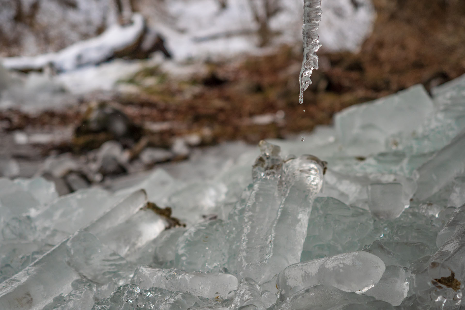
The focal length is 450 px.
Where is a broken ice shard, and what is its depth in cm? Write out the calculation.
Pixel: (261, 212)
Edge pixels: (250, 276), (272, 145)
Size in pixels = √((272 - 250)² + (276 - 145)²) = 133 px
Physical size ≈ 18.0 cm
Depth = focal length · physical size / size in pixels = 450 · 18.0 / 133 = 60.9 cm
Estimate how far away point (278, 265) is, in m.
0.552
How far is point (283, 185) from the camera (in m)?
0.647
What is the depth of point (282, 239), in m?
0.569
